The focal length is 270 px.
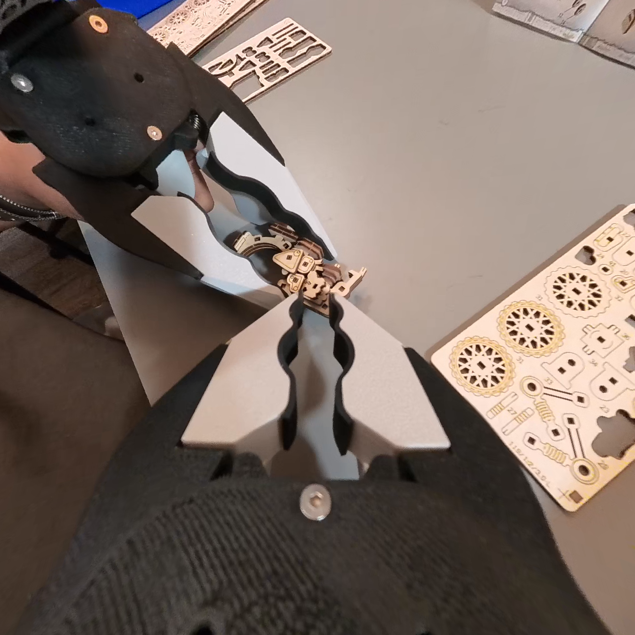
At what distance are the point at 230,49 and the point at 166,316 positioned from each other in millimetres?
322

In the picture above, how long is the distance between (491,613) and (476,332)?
142 mm

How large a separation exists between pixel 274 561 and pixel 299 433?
0.117m

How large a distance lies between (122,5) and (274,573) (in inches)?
23.09

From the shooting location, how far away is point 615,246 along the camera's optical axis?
0.161 m

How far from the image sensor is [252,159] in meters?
0.147

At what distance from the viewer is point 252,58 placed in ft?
0.932

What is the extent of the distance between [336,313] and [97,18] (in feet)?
0.515

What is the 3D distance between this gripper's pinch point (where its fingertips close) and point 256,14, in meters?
0.392

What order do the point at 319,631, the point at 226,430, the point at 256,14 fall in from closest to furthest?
the point at 319,631
the point at 226,430
the point at 256,14

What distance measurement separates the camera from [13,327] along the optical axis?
0.614 feet

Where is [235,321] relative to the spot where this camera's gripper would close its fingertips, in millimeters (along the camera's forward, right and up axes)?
(34, -58, -17)

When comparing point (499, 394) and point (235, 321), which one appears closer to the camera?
point (499, 394)

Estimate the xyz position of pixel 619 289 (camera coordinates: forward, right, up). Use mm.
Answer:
(153, 174, 16)

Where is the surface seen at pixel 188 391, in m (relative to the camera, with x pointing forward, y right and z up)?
(0.076, -0.037, -0.021)

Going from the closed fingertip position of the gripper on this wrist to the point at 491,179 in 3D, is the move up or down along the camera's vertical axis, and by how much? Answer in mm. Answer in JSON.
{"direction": "up", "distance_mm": 85}

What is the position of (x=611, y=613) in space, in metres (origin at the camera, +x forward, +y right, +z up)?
(0.112, 0.124, -0.125)

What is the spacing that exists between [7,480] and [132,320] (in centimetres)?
10.5

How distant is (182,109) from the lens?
4.96 inches

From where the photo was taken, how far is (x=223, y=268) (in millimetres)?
142

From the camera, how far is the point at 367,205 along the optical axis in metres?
0.203

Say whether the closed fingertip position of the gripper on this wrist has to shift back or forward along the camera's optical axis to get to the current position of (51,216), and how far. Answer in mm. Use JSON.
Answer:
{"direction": "forward", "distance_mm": 34}

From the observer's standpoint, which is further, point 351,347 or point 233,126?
point 233,126

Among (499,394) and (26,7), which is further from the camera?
(499,394)

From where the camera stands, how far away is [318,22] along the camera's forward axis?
0.293 meters

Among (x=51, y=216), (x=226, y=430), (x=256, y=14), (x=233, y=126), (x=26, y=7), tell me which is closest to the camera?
(x=226, y=430)

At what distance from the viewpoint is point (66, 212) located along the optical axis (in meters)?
0.156
